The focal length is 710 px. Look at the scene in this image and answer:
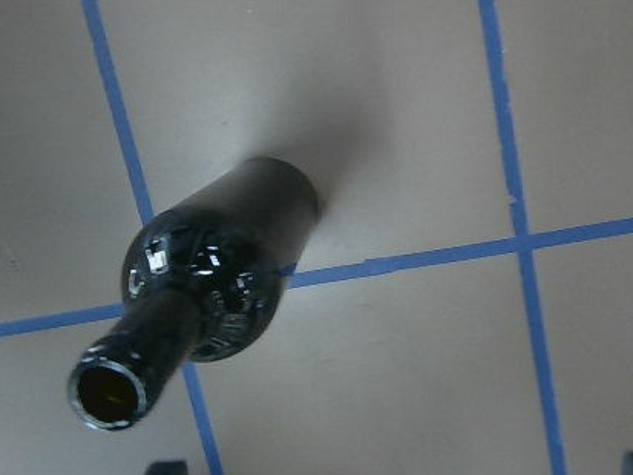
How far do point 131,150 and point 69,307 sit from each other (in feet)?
0.40

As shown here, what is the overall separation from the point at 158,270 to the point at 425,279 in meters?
0.21

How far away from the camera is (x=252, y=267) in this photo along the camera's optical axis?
1.017ft

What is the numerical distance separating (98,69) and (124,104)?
0.03 metres

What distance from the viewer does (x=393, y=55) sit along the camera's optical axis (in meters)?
0.43

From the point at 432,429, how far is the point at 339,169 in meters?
0.20

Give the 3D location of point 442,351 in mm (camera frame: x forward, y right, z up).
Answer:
(478, 85, -77)

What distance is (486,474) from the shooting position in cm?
50.0

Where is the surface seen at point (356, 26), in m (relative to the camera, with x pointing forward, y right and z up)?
(0.426, 0.024, 0.128)

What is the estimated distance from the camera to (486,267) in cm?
45.7

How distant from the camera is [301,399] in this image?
0.50 m

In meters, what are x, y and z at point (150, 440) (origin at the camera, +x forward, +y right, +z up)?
(0.530, -0.120, -0.147)

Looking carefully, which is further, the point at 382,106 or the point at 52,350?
the point at 52,350

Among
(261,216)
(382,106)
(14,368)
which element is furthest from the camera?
(14,368)

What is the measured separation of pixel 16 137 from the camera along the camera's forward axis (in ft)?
1.56

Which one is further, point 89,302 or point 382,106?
point 89,302

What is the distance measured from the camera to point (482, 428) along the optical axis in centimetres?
49.0

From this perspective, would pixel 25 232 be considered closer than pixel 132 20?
No

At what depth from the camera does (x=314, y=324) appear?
48.6 cm

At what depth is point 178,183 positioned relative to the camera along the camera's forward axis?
470 mm

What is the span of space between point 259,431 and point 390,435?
9.3 cm

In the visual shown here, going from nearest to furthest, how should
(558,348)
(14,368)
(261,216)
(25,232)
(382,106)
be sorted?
(261,216) → (382,106) → (558,348) → (25,232) → (14,368)

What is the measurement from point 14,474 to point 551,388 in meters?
0.40
